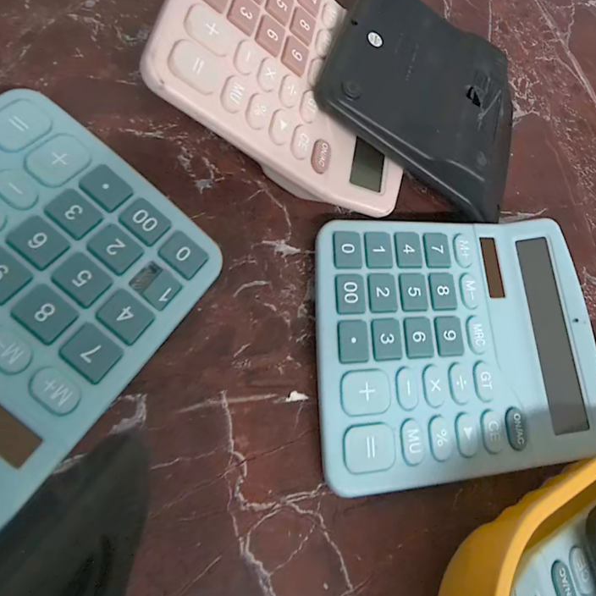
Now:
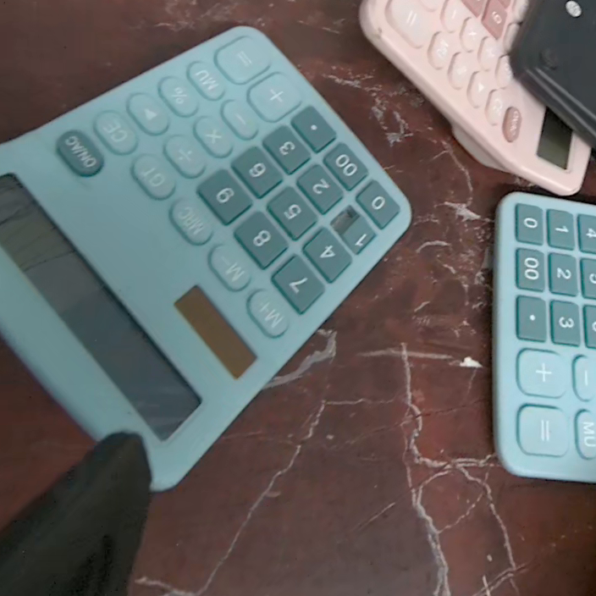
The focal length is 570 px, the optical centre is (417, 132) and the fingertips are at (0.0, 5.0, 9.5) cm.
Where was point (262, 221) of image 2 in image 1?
[45, 294]
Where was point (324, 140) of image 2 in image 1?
[119, 198]
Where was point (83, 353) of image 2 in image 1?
out of view
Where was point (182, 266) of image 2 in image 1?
out of view
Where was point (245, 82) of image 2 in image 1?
[21, 149]
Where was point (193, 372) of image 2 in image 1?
out of view
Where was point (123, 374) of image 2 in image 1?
out of view
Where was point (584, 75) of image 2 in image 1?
[386, 102]
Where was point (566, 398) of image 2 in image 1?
[391, 411]
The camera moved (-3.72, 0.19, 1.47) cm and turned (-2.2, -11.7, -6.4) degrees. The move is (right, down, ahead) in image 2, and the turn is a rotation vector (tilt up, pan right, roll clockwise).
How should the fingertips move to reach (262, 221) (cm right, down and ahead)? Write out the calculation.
Match in image 1: (45, 294)
Lens distortion: small
Corrected for the turn = (45, 294) rotated by (2.2, 11.7, 6.4) degrees = (183, 224)
Parallax in x = 183 − 262 = -79 px
Pixels from centre = 183 − 417 = -234 px
Depth = (focal length × move right − pixels from centre × move ahead) ÷ parallax = (570 × (-3.72) − (-234) × 1.47) ÷ (-79) = (-2120.4 − (-343.98)) ÷ (-79) = -1776.42 ÷ (-79) = 22.5 cm
Right of the camera ≈ -6.1 cm
Down from the camera ≈ 3.3 cm
Offset = (right, down, depth) − fingertips = (-6.1, 3.3, 22.5) − (0.0, 5.0, 9.5) = (-6.1, -1.7, 13.0) cm
Between the fingers? no
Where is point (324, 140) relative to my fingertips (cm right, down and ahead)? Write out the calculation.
Match in image 1: (119, 198)
Lens distortion: small
Corrected for the turn = (119, 198) rotated by (2.2, 11.7, 6.4) degrees = (251, 147)
Parallax in x = 251 − 324 = -73 px
Pixels from centre = 251 − 417 = -166 px
Depth = (focal length × move right − pixels from centre × move ahead) ÷ parallax = (570 × (-3.72) − (-166) × 1.47) ÷ (-73) = (-2120.4 − (-244.02)) ÷ (-73) = -1876.38 ÷ (-73) = 25.7 cm
Right of the camera = (x − centre x) × depth ÷ focal length = (324 − 417) × 25.7 ÷ 570 = -4.2 cm
Down from the camera = (y − centre y) × depth ÷ focal length = (140 − 132) × 25.7 ÷ 570 = 0.4 cm
Offset = (right, down, depth) − fingertips = (-4.2, 0.4, 25.7) − (0.0, 5.0, 9.5) = (-4.2, -4.6, 16.2) cm
Between the fingers? no
